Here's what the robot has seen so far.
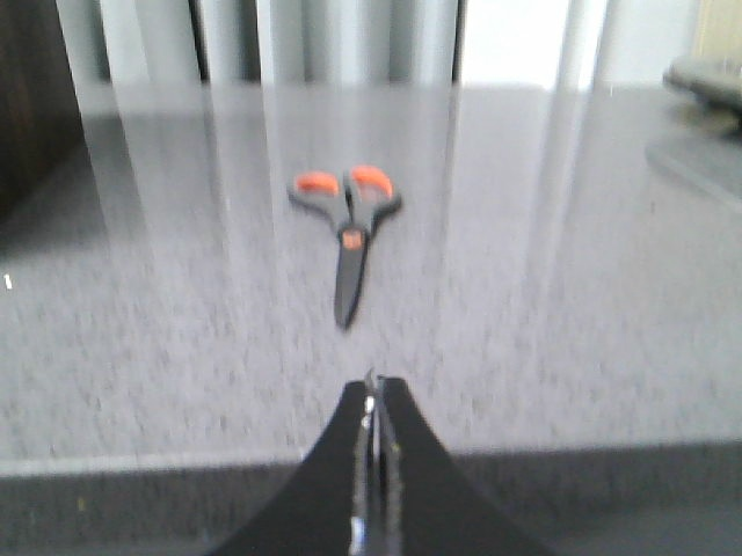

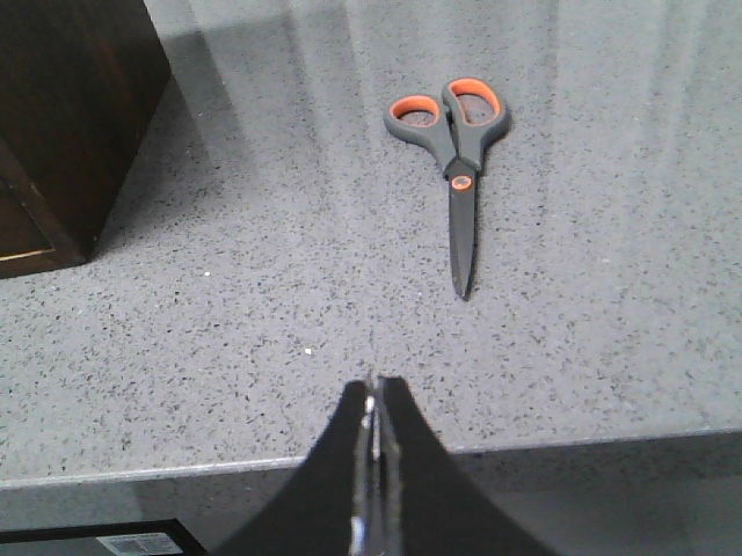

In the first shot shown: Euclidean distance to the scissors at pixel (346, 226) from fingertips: 9.0in.
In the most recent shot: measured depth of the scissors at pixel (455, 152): 13.5in.
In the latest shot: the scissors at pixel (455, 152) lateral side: Right.
